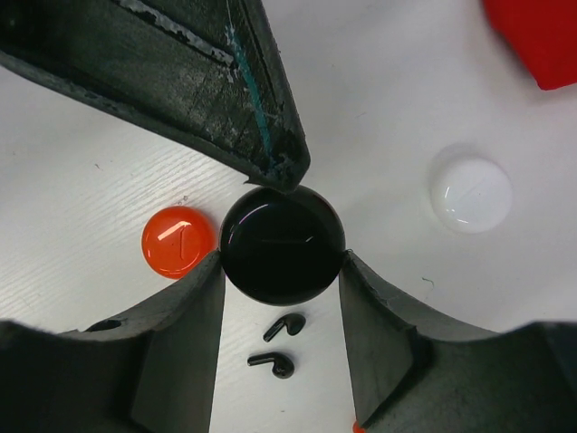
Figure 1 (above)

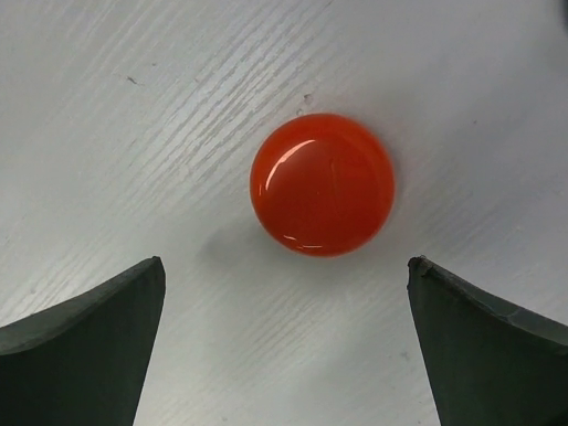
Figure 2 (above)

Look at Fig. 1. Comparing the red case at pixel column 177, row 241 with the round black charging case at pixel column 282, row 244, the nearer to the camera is the round black charging case.
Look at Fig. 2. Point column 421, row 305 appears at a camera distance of 13 centimeters.
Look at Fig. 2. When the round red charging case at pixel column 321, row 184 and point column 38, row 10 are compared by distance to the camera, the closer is the round red charging case at pixel column 321, row 184.
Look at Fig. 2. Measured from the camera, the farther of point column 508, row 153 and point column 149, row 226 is point column 149, row 226.
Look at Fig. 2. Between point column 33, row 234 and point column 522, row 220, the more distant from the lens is point column 33, row 234.
